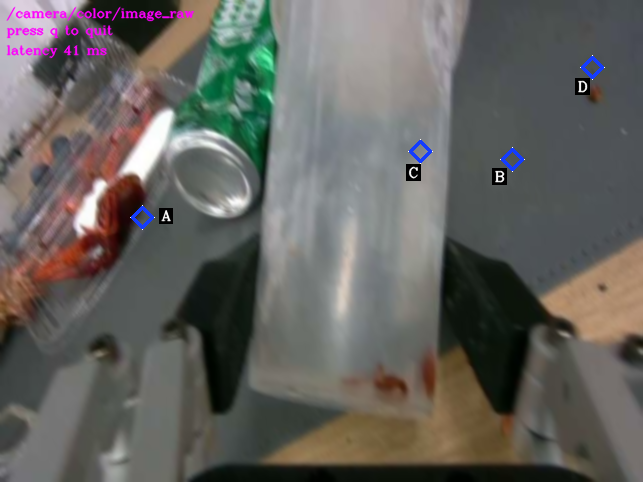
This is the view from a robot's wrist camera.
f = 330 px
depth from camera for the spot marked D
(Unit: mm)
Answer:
139 mm
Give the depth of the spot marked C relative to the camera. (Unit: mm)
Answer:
103 mm
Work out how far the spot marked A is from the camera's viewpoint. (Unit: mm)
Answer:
287 mm
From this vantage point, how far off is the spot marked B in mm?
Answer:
141 mm
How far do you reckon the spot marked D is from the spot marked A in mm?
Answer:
316 mm
